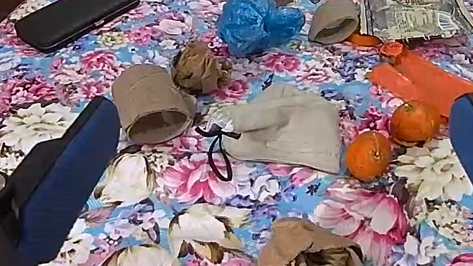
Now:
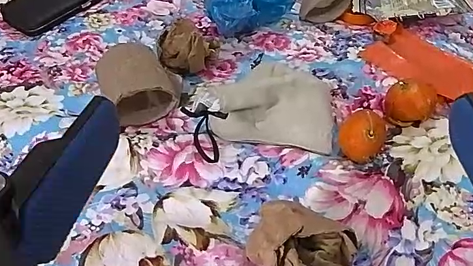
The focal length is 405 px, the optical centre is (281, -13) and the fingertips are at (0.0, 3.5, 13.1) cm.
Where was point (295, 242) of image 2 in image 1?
[305, 257]
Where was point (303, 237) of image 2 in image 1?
[313, 252]
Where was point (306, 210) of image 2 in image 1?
[315, 226]
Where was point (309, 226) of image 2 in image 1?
[318, 241]
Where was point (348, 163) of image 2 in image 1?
[355, 182]
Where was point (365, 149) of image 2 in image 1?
[370, 169]
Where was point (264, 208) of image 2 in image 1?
[275, 225]
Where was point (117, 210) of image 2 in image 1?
[134, 225]
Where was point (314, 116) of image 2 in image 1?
[323, 136]
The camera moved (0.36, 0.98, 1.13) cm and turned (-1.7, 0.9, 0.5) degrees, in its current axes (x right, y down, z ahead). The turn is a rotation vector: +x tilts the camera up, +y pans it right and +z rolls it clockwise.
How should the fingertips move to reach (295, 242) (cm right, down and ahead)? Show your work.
Same point in image 1: (305, 257)
Lens distortion: too large to triangulate
Depth by eye ≈ 15.0 cm
Right of the camera ≈ 0.6 cm
Down from the camera ≈ 11.1 cm
From the fingertips = (right, down, depth) − fingertips = (0.6, 11.1, 15.0) − (0.0, 3.5, 13.1) = (0.6, 7.6, 1.9) cm
Is that point where the fingertips would close? no
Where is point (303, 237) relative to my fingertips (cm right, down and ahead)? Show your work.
Same point in image 1: (313, 252)
Lens distortion: too large to triangulate
Depth by eye ≈ 15.4 cm
Right of the camera ≈ 1.0 cm
Down from the camera ≈ 11.1 cm
From the fingertips = (right, down, depth) − fingertips = (1.0, 11.1, 15.4) − (0.0, 3.5, 13.1) = (1.0, 7.6, 2.3) cm
Is that point where the fingertips would close? no
